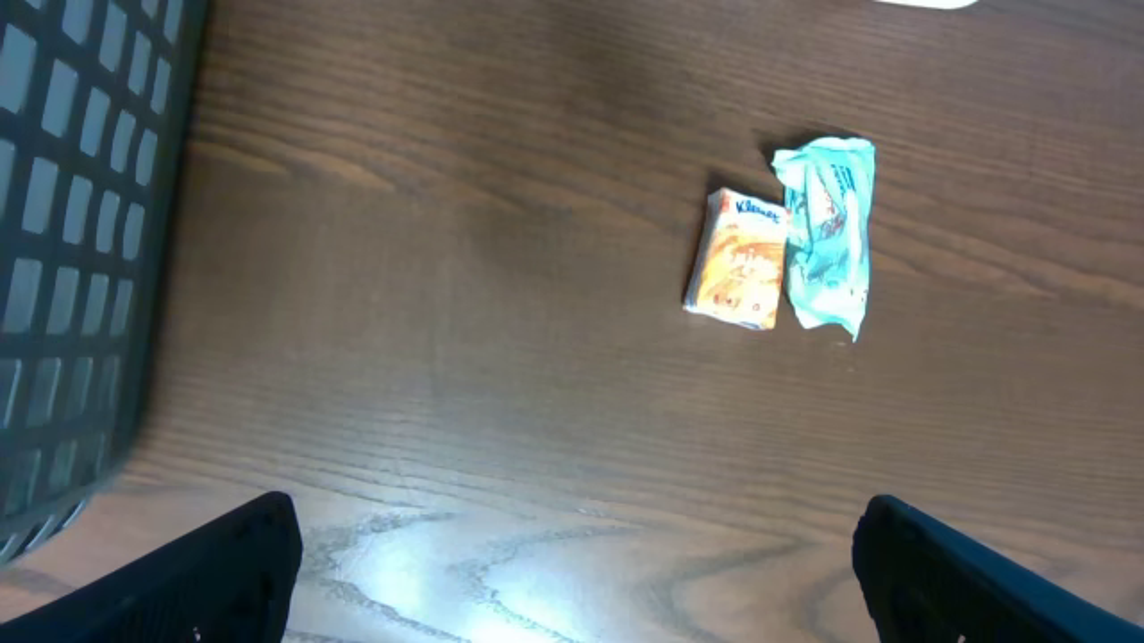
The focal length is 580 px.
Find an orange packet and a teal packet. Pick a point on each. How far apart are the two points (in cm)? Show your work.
Orange packet: pixel (737, 275), depth ≈ 33.3 cm
Teal packet: pixel (824, 170), depth ≈ 33.8 cm
Gap across the image ≈ 8.2 cm
Depth gap = 33.8 − 33.3 = 0.5 cm
Distance = √(gap across the image² + depth gap²) = √(8.2² + 0.5²) = 8.2 cm
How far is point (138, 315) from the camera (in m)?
0.298
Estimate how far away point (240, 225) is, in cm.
32.8
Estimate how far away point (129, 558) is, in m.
0.311
